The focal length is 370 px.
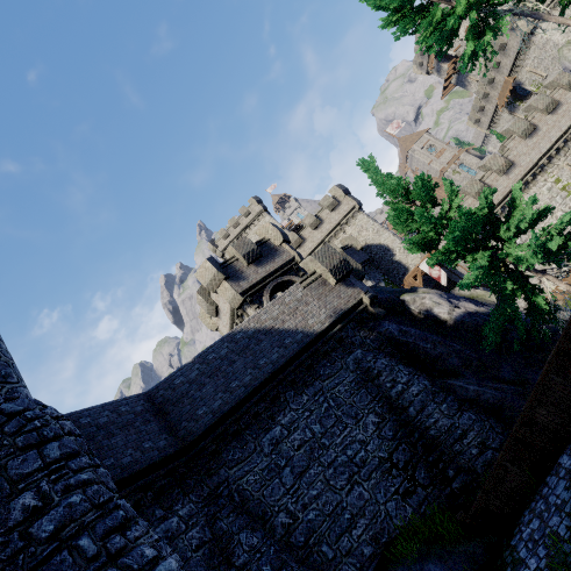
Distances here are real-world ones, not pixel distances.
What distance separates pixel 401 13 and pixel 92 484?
24426mm

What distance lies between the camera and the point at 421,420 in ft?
49.2

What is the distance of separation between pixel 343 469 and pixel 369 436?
1.61 meters

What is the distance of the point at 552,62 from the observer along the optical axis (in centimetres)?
4698

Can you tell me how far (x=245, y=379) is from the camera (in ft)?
49.3

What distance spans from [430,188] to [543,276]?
501 cm

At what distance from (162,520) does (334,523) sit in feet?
18.6

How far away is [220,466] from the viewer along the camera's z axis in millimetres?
13399

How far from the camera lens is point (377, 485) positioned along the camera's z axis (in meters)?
14.0

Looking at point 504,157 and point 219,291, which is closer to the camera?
point 219,291

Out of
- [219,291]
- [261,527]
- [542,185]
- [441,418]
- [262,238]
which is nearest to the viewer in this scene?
[261,527]

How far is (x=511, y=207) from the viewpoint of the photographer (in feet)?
47.7

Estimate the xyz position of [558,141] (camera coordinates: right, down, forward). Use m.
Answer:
(23.73, -12.74, 33.56)

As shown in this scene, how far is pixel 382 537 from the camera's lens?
519 inches

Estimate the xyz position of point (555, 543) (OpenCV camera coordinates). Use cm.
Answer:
(541, 518, 838)

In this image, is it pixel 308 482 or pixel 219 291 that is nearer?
pixel 308 482

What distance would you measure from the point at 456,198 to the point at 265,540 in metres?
13.7

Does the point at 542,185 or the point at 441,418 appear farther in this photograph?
the point at 542,185

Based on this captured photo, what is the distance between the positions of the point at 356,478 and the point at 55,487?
34.3ft

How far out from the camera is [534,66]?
49.1m

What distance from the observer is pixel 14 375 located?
846 cm

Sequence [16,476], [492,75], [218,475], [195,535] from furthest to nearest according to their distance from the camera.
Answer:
[492,75]
[218,475]
[195,535]
[16,476]

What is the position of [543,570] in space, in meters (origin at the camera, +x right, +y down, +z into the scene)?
(5.35, 5.91, 8.68)
